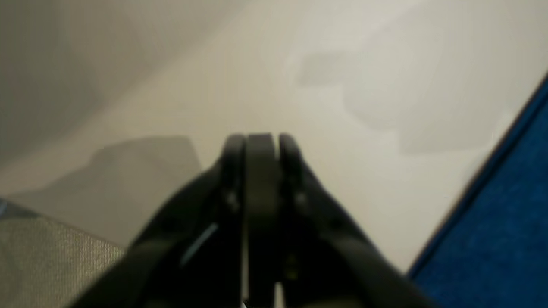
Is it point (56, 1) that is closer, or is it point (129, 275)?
point (129, 275)

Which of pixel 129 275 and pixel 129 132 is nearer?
pixel 129 275

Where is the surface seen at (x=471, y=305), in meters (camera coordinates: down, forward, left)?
(0.069, 0.187, -0.090)

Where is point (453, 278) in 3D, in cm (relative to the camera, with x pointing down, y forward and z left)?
(5.6, 18.4, -8.0)

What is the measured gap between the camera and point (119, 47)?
0.153 metres

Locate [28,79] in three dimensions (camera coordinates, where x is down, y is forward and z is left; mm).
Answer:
(-27, 149, 90)

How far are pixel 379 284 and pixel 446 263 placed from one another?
0.131 meters

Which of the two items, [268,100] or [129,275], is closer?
[129,275]

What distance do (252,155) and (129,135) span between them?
6.8 centimetres

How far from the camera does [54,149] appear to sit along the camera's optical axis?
153mm

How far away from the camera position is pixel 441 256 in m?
0.182

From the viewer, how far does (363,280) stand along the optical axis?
0.069 metres

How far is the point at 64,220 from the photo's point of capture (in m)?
0.156

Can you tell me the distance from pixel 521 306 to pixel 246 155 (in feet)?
0.534

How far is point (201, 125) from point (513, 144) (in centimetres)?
13.2

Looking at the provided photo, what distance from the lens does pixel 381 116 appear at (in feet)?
0.558

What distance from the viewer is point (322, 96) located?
0.166 metres

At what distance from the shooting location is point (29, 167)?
5.99 inches

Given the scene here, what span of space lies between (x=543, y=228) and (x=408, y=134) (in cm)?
7.9

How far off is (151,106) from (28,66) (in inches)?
1.81

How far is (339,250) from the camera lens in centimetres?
7.6
